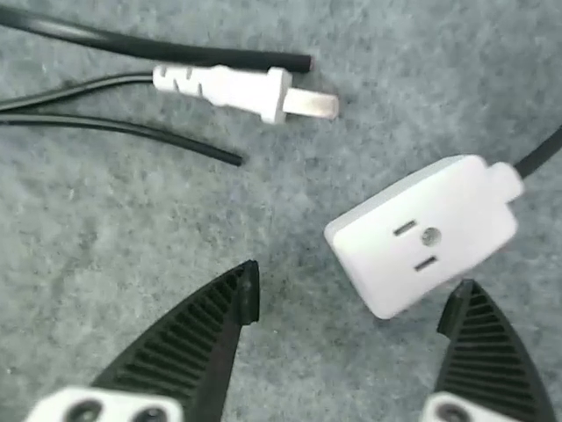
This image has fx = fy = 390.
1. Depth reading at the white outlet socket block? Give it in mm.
110 mm.
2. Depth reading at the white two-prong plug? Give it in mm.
106 mm.
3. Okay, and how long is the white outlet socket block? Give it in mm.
57 mm.
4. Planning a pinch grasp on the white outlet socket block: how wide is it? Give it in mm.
31 mm.
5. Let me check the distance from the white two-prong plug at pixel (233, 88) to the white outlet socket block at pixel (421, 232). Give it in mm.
65 mm.
